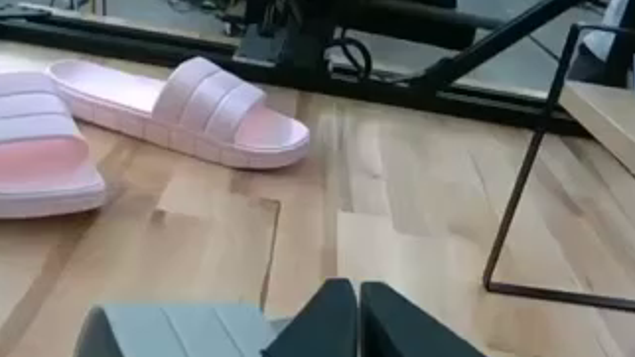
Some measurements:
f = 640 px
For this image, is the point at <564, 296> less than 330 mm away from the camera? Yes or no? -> No
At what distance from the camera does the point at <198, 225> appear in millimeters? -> Somewhere near 450 mm.
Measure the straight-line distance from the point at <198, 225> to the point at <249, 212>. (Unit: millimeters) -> Around 45 mm, point to point.
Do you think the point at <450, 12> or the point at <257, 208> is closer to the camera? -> That's the point at <257, 208>.
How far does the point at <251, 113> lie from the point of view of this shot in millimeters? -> Depth: 549 mm.
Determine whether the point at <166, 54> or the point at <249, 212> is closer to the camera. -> The nearer one is the point at <249, 212>.
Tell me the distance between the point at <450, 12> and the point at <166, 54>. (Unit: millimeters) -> ~500 mm
